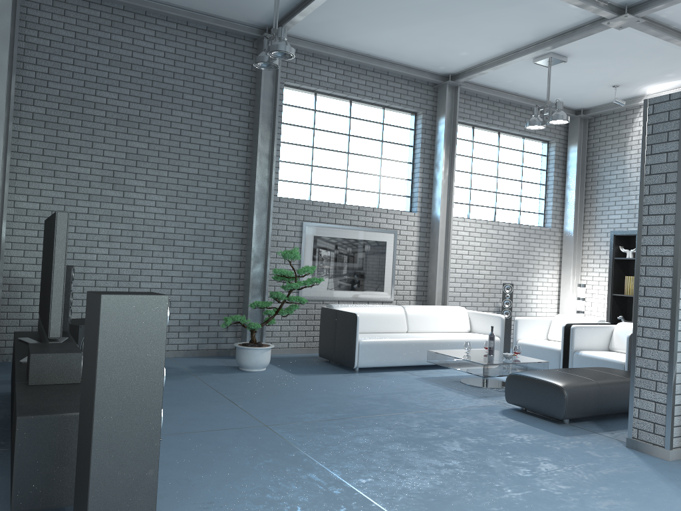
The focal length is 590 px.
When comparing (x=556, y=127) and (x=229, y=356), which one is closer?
(x=229, y=356)

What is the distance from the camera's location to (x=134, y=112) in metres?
6.65

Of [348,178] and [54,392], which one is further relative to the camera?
[348,178]

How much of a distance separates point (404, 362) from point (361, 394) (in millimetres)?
1441

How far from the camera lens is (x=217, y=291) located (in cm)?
714

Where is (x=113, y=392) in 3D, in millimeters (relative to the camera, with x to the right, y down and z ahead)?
(-781, 470, 2028)

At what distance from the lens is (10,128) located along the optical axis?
5.80 meters

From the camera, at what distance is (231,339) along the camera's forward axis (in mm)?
7241

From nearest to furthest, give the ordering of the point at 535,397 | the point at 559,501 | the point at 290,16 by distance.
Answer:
1. the point at 559,501
2. the point at 535,397
3. the point at 290,16

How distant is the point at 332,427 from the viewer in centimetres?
430

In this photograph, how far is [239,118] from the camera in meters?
7.25

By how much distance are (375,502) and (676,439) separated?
91.7 inches

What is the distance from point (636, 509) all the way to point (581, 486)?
33 centimetres

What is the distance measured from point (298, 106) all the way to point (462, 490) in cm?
578

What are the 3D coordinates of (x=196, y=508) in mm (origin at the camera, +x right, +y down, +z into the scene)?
(-681, 1197, 2790)

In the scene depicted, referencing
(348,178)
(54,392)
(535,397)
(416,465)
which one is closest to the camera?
(54,392)

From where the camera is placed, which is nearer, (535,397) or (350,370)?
(535,397)

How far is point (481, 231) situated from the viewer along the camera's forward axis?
9188mm

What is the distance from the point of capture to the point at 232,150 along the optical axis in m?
7.21

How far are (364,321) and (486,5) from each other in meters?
3.80

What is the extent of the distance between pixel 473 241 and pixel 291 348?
3.40 m

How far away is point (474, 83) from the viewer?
8.76 m

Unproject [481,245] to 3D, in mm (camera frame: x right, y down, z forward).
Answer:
(2193, -161, 9194)
